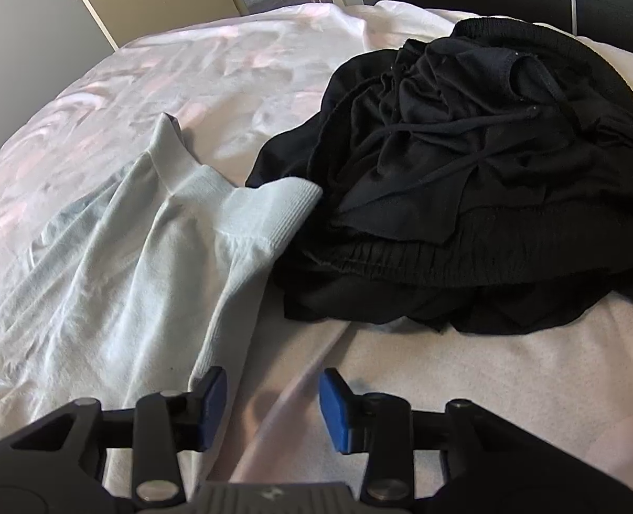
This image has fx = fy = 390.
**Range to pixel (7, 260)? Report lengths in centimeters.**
36

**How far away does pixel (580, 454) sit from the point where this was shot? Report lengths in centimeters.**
12

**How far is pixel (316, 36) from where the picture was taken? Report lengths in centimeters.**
46

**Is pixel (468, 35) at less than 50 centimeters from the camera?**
yes

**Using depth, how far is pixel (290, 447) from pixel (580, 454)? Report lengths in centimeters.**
13

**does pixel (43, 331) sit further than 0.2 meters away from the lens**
yes

